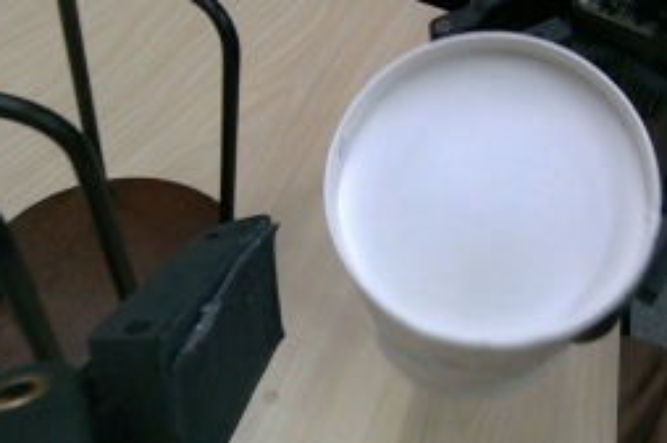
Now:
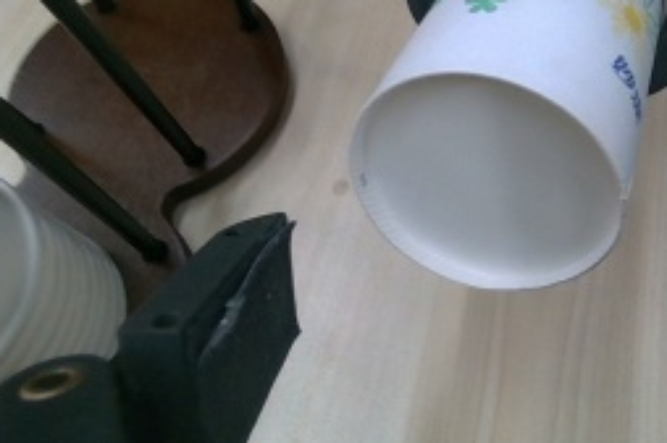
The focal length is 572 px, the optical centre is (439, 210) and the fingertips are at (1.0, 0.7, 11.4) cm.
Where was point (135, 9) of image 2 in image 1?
[128, 198]
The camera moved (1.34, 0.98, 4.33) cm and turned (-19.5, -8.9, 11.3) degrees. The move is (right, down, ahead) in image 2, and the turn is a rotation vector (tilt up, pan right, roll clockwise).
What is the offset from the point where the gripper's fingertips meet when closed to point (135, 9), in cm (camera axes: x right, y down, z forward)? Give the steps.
Match in image 1: (128, 198)
Lens distortion: small
Corrected for the turn = (128, 198) rotated by (19.5, 8.9, -11.3) degrees = (208, 57)
Parallax in x = 208 - 135 = 73 px
Pixels from centre = 208 - 439 = -231 px
Depth = (focal length × move right - pixels from centre × move ahead) / parallax = (572 × 1.34 - (-231) × 4.33) / 73 = (766.48 - (-1000.23)) / 73 = 1766.71 / 73 = 24.2 cm
Right of the camera ≈ -13.0 cm
Down from the camera ≈ -8.6 cm
From the fingertips = (right, down, depth) - fingertips = (-13.0, -8.6, 24.2) - (1.0, 0.7, 11.4) = (-14.0, -9.3, 12.8) cm
Between the fingers? no
